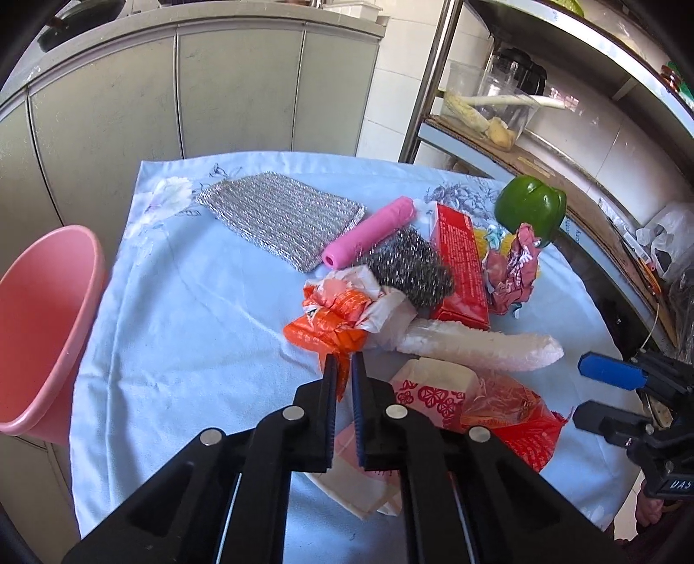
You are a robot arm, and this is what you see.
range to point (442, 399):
4.3 inches
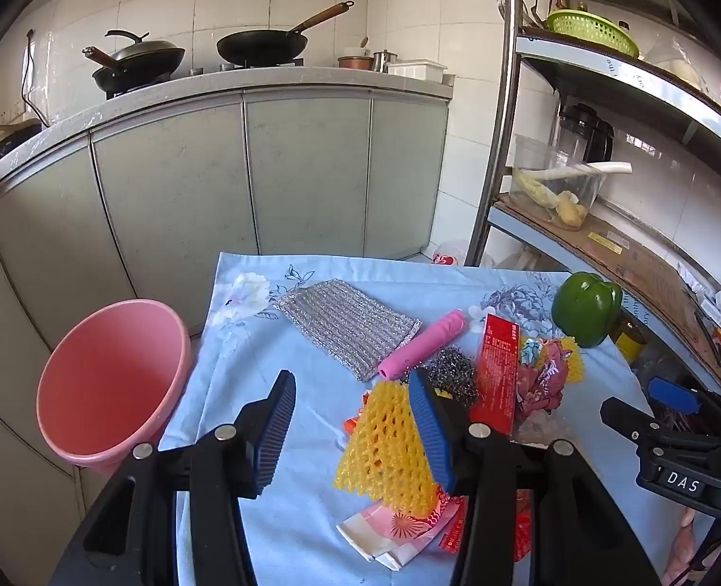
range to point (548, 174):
20.7 inches
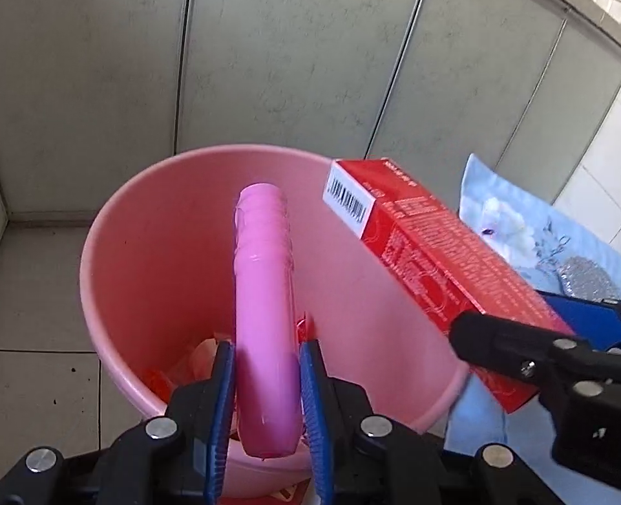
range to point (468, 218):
12.2 inches
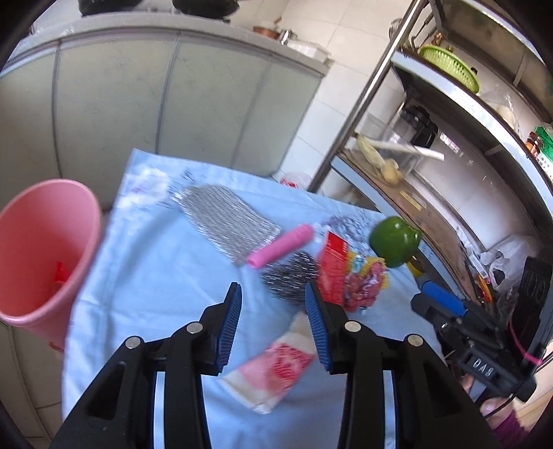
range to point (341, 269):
10.8 inches
